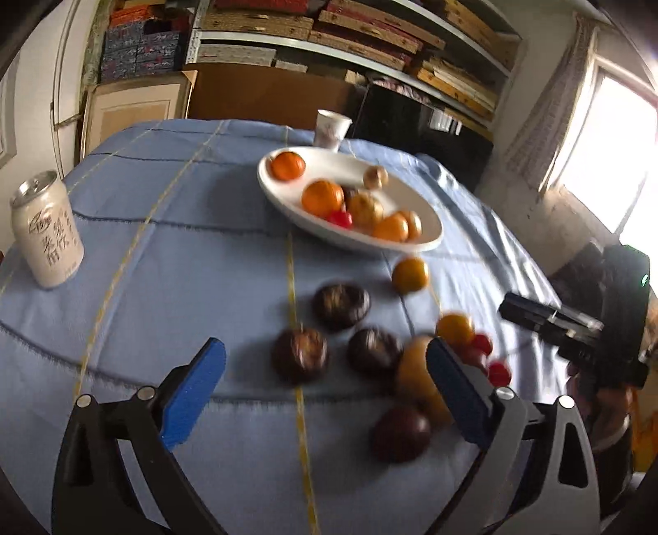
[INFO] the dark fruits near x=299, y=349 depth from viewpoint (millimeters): 153
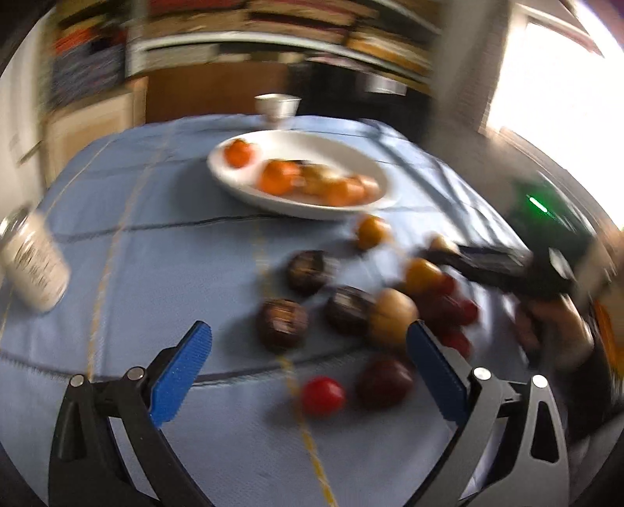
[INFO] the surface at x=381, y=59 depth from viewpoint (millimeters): 1083
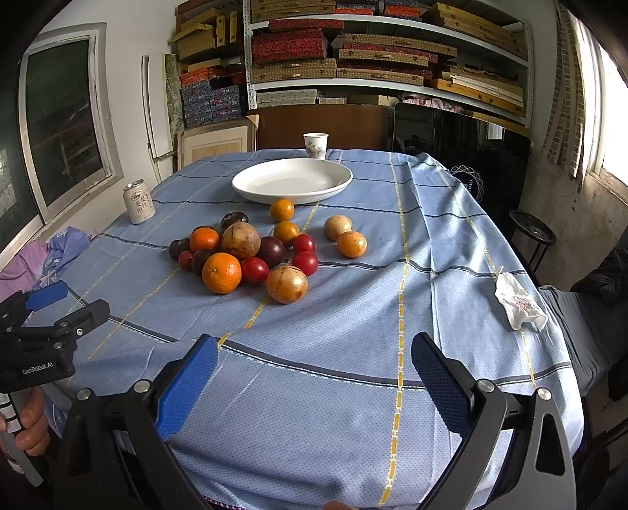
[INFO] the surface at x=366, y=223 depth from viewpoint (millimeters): 389
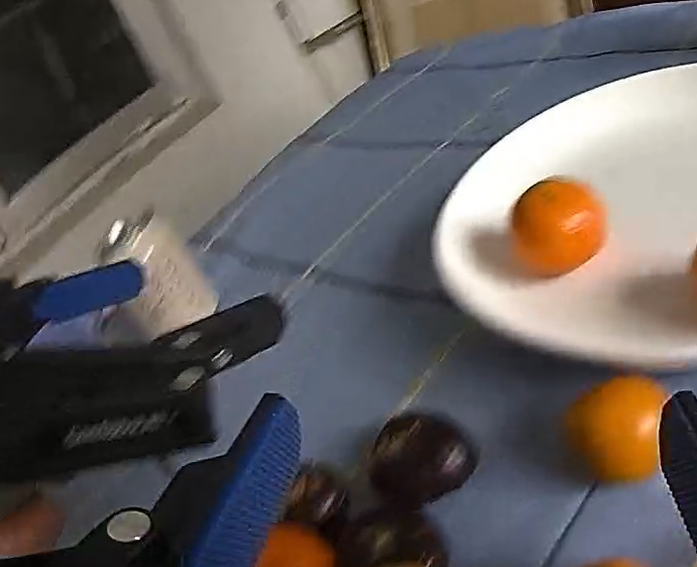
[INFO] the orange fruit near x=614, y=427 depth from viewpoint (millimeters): 184
